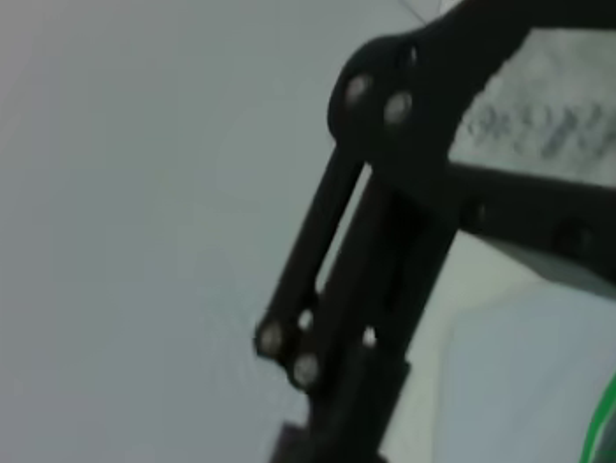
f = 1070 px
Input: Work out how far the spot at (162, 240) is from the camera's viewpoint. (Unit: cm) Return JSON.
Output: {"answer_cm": 46.9}
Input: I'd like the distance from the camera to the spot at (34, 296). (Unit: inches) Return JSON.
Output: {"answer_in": 16.4}
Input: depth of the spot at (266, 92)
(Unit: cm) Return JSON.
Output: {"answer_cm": 54.5}
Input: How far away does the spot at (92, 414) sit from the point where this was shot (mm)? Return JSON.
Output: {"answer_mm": 418}
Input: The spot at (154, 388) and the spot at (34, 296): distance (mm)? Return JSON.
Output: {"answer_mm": 65}
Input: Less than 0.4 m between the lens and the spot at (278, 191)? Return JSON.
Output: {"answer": false}
